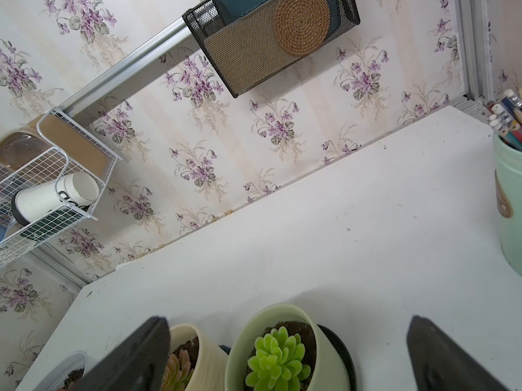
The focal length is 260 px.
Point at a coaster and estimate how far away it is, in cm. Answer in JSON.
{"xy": [302, 20], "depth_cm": 44.1}
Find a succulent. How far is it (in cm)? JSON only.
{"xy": [274, 366], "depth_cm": 23.6}
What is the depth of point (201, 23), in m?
0.432
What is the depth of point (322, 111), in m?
0.620
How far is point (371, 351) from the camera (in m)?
0.297
